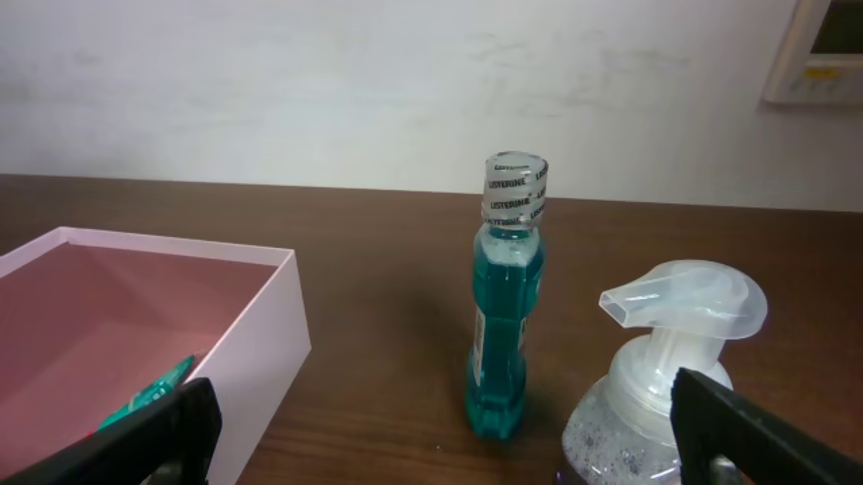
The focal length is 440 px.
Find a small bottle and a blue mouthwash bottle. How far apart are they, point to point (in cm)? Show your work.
Small bottle: pixel (693, 298), depth ≈ 13.9 cm
Blue mouthwash bottle: pixel (507, 243), depth ≈ 21.7 cm
Gap in the image plane ≈ 4.9 cm
Depth gap = 21.7 − 13.9 = 7.8 cm
Distance = √(gap in the image plane² + depth gap²) = √(4.9² + 7.8²) = 9.2 cm
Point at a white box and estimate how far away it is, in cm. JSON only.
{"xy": [122, 302], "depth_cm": 36.0}
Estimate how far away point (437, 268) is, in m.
0.46
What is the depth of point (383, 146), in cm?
60.1
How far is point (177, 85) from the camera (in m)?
0.59
